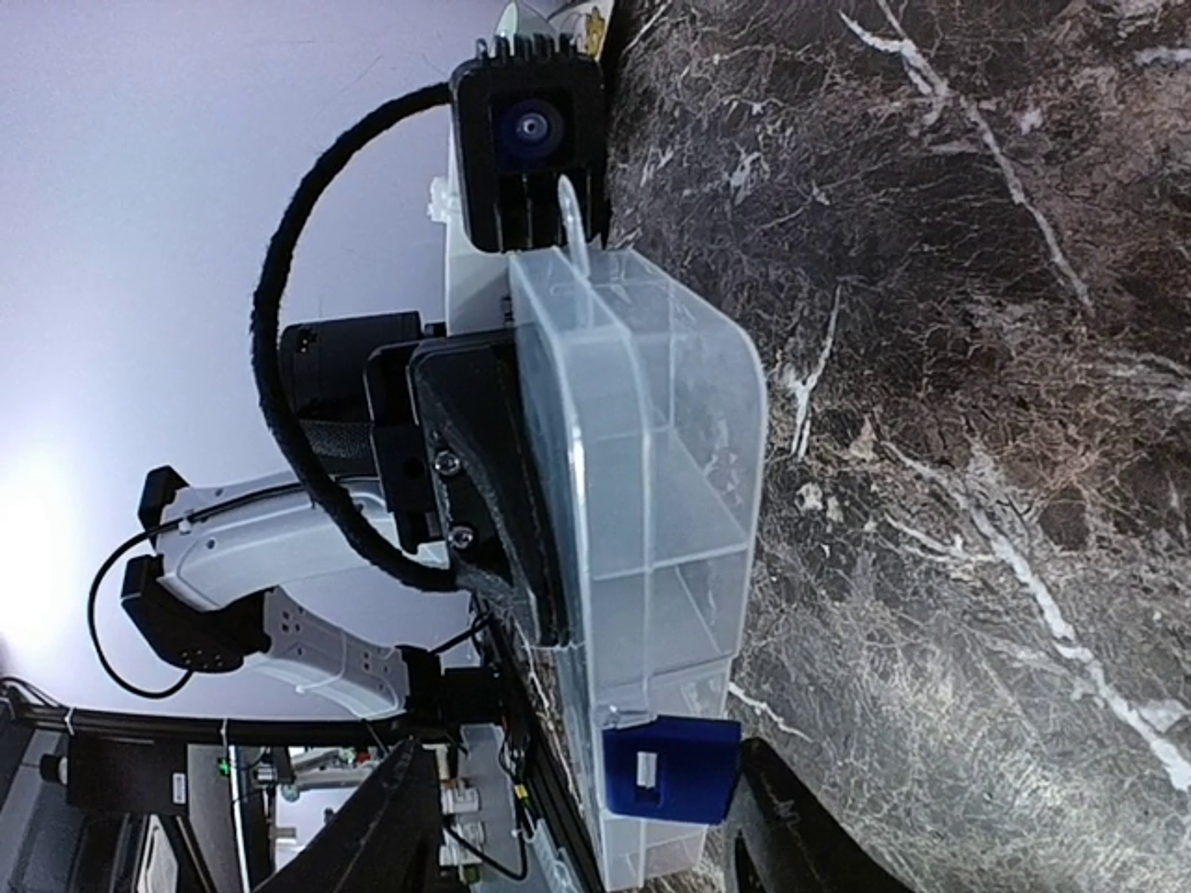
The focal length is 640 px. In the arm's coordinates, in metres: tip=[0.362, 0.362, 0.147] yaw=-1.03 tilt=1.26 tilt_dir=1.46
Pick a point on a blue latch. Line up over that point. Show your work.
Blue latch: pixel (667, 767)
Going straight down, the gripper lands at: (1028, 658)
Gap right in the image: about 0.014 m (measured in the arm's xy plane; from this camera angle, the point appears left of the landing spot)
Gap up in the image: about 0.003 m
Image right, in the arm's axes = (cos(yaw), sin(yaw)) = (cos(-1.03), sin(-1.03)) = (0.515, -0.857)
Image up, in the arm's axes = (-sin(yaw), cos(yaw)) = (0.857, 0.515)
Move = gap right * image right + gap up * image up = 0.014 * (0.515, -0.857) + 0.003 * (0.857, 0.515) = (0.010, -0.010) m
Target = tip + move = (0.362, 0.362) + (0.010, -0.010) = (0.372, 0.352) m
Length of the move = sqrt(0.010^2 + (-0.010)^2) = 0.014 m
Already lined up (within 0.02 m)? 0.014 < 0.02, so yes
